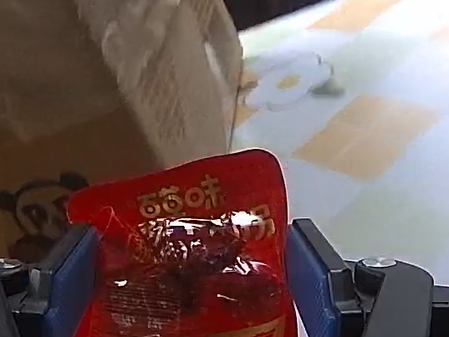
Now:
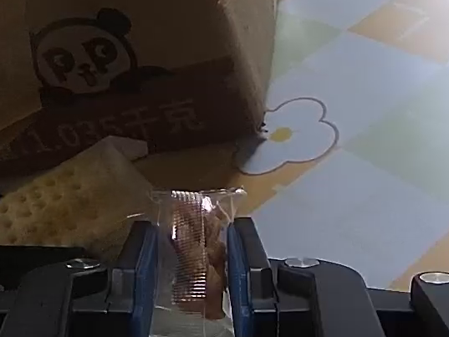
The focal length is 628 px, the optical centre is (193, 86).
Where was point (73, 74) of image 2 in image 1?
[48, 224]
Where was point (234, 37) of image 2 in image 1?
hidden
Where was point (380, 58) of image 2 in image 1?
[315, 180]
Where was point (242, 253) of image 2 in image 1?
on the gripper
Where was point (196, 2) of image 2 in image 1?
[139, 159]
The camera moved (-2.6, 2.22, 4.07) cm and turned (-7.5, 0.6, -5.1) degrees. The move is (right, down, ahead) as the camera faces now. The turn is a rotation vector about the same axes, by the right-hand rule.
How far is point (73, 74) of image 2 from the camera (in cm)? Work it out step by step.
In image 1: (48, 224)
Lens distortion: too large to triangulate
Depth by eye: about 22.7 cm
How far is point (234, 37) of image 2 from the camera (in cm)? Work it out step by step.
In image 1: hidden, so can't triangulate
Depth by eye: about 21.7 cm
